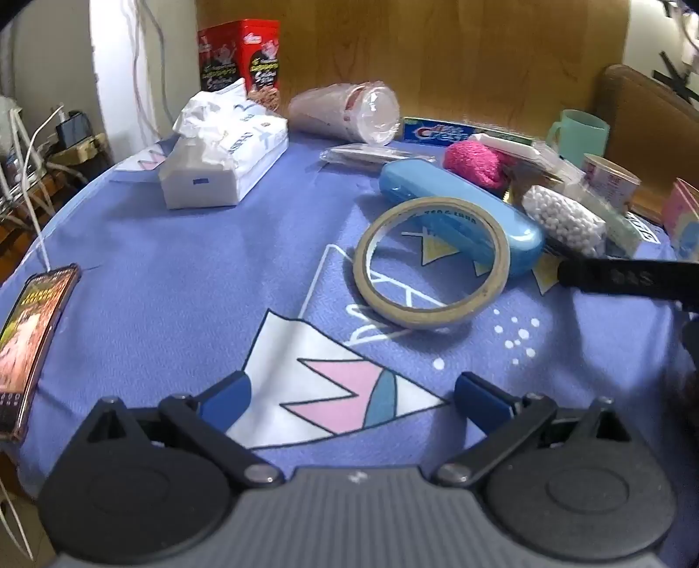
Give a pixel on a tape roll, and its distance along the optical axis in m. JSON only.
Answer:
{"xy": [430, 262], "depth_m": 0.208}

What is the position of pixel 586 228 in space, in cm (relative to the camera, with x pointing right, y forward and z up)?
(14.5, 16.8, 4.6)

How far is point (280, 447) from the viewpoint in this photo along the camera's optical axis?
0.401 ft

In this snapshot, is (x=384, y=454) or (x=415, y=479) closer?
(x=415, y=479)

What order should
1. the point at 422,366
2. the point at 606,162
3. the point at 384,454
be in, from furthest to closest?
the point at 606,162 > the point at 422,366 > the point at 384,454

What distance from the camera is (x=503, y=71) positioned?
387 millimetres

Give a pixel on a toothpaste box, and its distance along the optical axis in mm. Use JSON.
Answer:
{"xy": [441, 131], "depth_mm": 411}

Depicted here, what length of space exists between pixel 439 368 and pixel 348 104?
341 mm

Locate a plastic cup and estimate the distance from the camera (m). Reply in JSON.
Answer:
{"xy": [350, 114], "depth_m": 0.350}

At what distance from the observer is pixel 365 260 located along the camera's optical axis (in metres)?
0.192

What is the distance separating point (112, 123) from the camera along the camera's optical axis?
1.364 ft

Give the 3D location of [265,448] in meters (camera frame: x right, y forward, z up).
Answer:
(-0.038, 0.121, -0.061)

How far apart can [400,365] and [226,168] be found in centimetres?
20.8

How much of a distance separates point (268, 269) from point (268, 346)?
6.2cm

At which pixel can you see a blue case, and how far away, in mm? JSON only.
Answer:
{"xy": [477, 191], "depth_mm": 219}

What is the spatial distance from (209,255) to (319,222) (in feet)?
0.278

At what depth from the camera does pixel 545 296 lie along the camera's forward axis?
0.188m

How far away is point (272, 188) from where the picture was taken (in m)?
0.287

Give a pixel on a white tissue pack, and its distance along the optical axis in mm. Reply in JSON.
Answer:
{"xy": [223, 153], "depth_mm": 236}

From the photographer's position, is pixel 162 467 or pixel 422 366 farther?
pixel 422 366

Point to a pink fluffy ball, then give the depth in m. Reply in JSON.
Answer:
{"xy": [474, 164], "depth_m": 0.255}

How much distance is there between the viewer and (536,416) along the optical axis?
0.079 meters

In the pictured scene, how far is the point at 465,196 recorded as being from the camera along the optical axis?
215 mm
